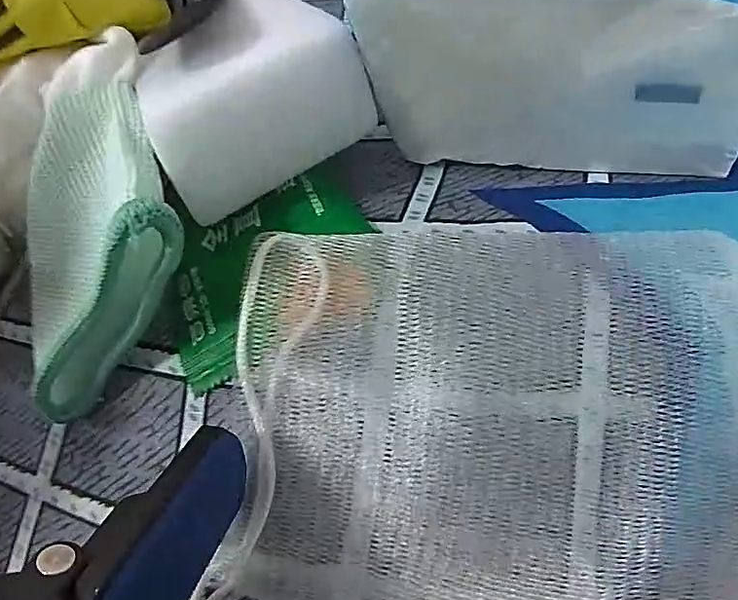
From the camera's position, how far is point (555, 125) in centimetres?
13.1

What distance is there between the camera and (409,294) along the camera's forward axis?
0.13 meters

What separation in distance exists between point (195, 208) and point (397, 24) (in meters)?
0.06

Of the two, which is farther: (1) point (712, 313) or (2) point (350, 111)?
(2) point (350, 111)

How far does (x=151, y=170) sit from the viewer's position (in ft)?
0.38

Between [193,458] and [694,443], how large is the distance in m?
0.09

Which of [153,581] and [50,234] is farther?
[50,234]

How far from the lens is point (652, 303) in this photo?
11.4 centimetres

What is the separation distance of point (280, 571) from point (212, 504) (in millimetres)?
21

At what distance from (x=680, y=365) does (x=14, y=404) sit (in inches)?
6.63

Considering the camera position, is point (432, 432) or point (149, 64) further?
point (149, 64)

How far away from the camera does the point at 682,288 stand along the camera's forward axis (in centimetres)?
11.3

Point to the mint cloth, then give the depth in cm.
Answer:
(100, 222), 11.8 cm

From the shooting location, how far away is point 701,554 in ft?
0.29

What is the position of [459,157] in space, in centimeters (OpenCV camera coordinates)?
(2.2, -3.6, 14.7)

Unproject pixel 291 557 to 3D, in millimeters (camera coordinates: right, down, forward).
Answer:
(-17, 50, 110)

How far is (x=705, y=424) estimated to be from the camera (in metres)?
0.10

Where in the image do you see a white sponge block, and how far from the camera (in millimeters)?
(256, 95), 120 millimeters

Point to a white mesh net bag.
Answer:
(509, 436)

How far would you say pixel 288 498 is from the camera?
0.12 meters
